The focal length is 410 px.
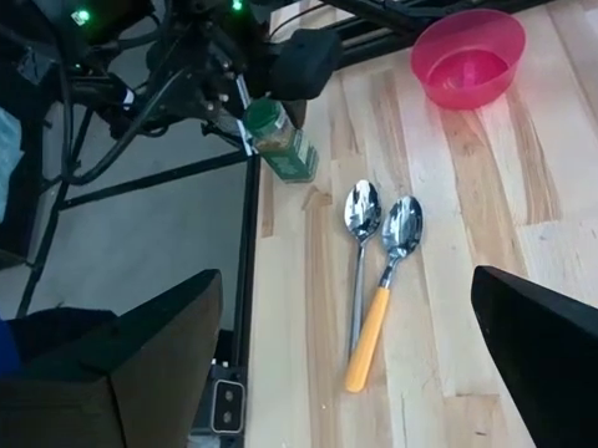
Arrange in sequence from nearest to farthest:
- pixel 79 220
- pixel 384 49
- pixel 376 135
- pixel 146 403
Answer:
pixel 146 403, pixel 376 135, pixel 384 49, pixel 79 220

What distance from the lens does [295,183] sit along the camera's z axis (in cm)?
49.6

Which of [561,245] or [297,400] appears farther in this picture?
[297,400]

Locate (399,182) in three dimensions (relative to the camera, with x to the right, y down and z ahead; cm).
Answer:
(11.0, -4.6, 43.8)

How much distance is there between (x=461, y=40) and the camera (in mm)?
467

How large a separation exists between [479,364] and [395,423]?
0.280 feet

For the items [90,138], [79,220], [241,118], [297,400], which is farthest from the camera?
[90,138]

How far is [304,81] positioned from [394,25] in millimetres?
248

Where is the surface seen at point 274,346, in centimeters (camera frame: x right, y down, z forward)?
(-2.4, 12.3, 41.2)

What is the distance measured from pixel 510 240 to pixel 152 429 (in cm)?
36.4

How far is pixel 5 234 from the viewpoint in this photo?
76.96 inches

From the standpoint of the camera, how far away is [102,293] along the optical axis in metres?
1.729

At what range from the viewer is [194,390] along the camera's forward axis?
9.0cm

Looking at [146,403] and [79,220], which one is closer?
[146,403]

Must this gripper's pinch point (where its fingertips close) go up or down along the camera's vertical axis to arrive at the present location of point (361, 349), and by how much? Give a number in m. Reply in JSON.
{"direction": "down", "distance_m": 0.094}

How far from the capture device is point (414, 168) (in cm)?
43.7

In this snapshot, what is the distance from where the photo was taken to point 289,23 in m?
0.644

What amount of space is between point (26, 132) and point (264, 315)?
2556 millimetres

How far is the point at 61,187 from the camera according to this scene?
2246 millimetres

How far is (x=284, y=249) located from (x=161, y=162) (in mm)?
1692

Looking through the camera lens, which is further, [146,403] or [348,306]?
[348,306]

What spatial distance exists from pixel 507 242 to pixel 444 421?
0.166m

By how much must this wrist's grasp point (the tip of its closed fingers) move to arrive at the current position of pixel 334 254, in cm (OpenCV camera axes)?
(2.2, 1.5, 32.2)

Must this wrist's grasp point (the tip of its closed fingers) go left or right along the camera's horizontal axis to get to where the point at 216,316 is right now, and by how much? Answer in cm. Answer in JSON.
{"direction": "left", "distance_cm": 3.6}

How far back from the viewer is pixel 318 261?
0.435 metres

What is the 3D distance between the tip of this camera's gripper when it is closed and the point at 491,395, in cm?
27.5

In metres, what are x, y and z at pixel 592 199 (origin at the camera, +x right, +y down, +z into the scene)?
(0.263, -0.022, 0.348)
